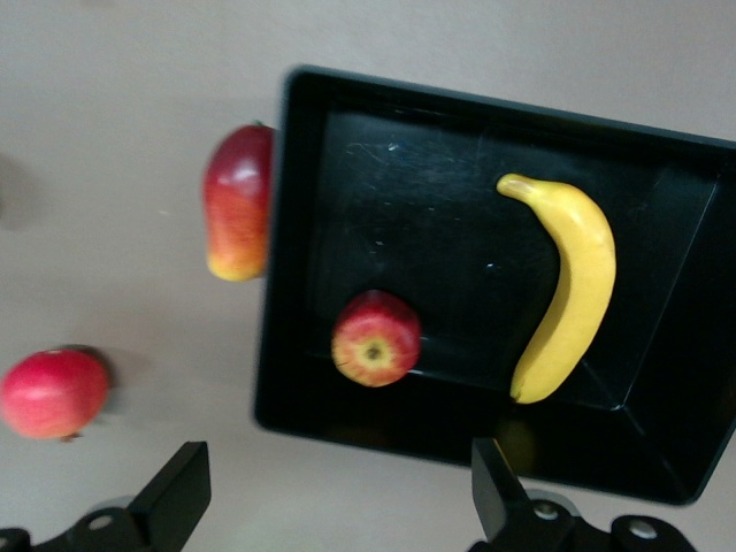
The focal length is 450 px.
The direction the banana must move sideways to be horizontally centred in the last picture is left.
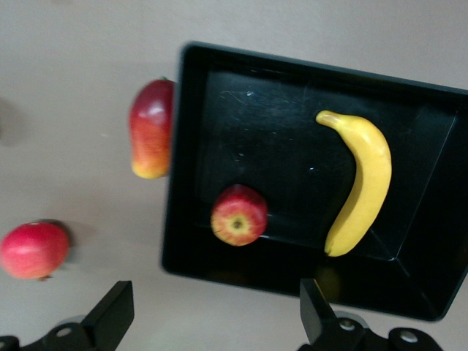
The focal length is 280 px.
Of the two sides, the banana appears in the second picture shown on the right.
